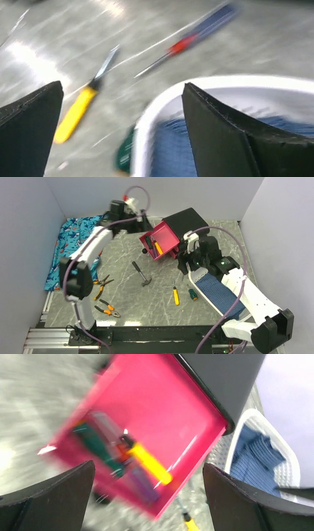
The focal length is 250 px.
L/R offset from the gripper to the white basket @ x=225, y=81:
Right by 0.10 metres
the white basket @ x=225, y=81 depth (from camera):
0.24 metres
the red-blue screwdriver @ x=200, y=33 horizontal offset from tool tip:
Right by 0.10 metres
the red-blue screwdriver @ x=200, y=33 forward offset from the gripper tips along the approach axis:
0.15 metres
